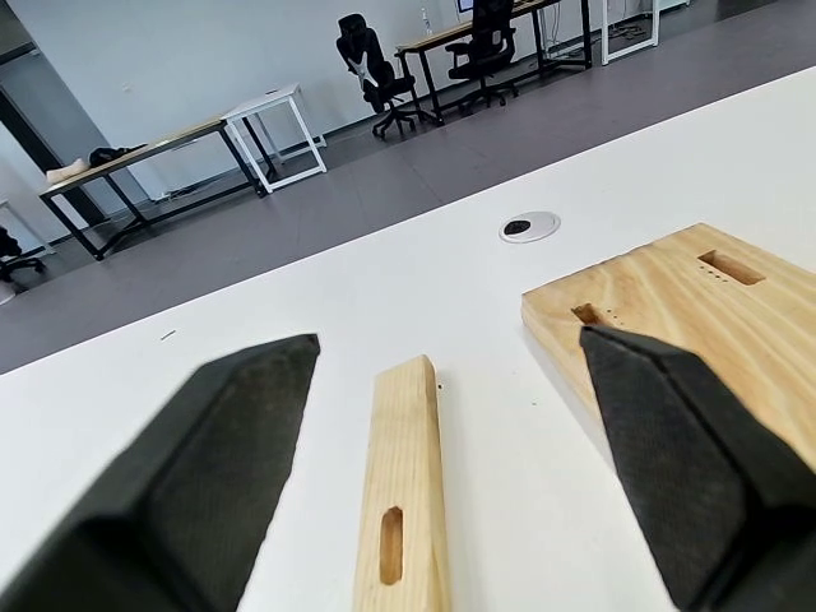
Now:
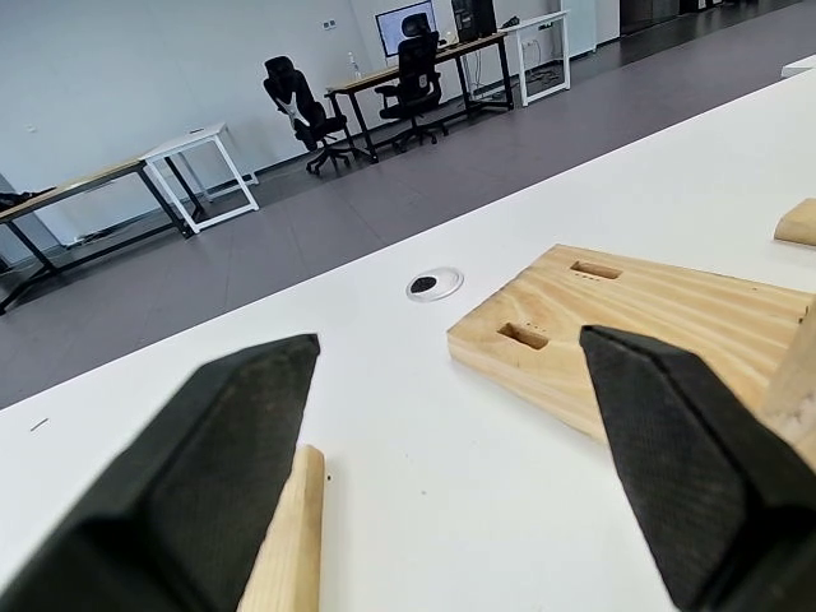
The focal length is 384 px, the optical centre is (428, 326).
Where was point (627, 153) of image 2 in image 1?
[742, 104]
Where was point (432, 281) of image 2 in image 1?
[526, 224]
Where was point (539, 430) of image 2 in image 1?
hidden
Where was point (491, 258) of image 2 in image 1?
[590, 205]
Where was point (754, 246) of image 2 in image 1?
out of view
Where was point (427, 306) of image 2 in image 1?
[521, 248]
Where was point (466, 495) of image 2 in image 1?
[575, 409]
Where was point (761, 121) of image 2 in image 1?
out of view
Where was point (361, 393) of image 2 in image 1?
[463, 321]
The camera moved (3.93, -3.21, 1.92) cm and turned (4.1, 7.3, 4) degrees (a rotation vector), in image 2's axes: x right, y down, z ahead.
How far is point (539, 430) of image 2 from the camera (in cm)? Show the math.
In image 1: hidden, so can't triangulate
Depth by eye: about 22.3 cm
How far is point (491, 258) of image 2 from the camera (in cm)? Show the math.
In image 1: (590, 205)
Lens distortion: small
With the camera's turn undone = (590, 205) rotated by (-4.1, -7.3, -4) degrees = (525, 230)
Shift in x = 525 - 491 = 34 px
Pixels from centre = 525 - 428 = 97 px
Depth = (focal length * move right - pixels from centre * move ahead) / shift = (384 * 3.93 - 97 * 1.92) / 34 = (1509.12 - 186.24) / 34 = 1322.88 / 34 = 38.9 cm
